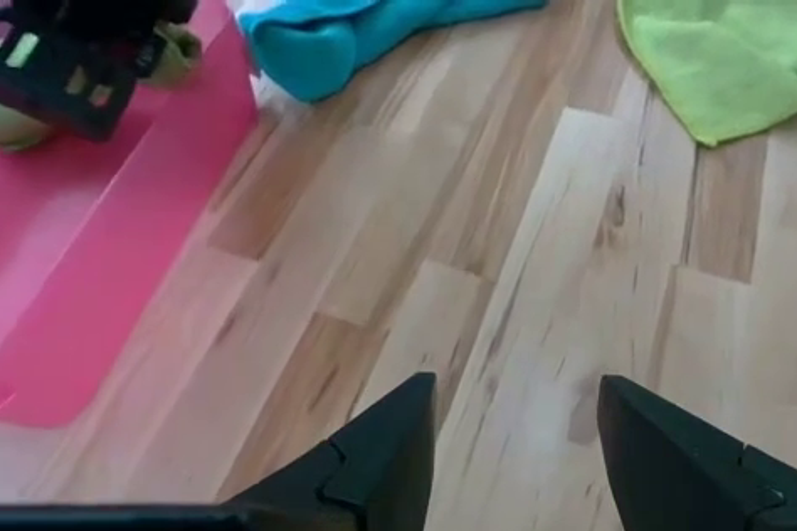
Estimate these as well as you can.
### How far past the fingertips, in the pointing direction, is the towel near (740, 57)? Give it in cm.
approximately 28.6 centimeters

### Gripper needs to go left or right to reach the towel near (740, 57)?
right

### In the robot's wrist image, does the tool tip move up or down to aim at the towel near (740, 57)?
up

